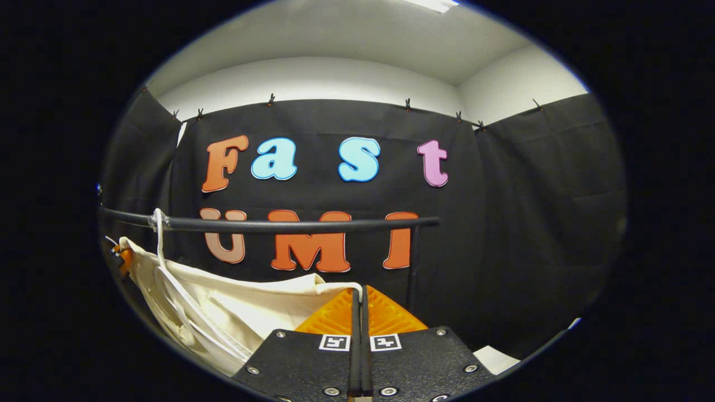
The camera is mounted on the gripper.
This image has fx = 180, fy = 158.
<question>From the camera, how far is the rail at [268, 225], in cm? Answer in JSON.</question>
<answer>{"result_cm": 19.4}</answer>
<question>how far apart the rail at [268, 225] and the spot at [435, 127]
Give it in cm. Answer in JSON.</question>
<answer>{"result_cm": 105.7}</answer>
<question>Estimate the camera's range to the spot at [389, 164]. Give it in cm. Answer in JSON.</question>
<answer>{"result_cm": 81.9}</answer>
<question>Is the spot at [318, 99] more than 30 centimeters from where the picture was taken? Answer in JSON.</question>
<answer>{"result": true}</answer>
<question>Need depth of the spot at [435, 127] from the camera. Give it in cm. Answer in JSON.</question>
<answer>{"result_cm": 89.5}</answer>
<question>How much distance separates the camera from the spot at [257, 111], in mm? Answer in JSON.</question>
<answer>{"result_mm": 770}</answer>
